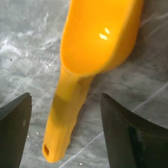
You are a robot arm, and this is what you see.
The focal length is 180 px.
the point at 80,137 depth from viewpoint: 20.6 cm
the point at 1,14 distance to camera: 17.4 cm
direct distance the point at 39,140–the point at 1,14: 15.1 cm
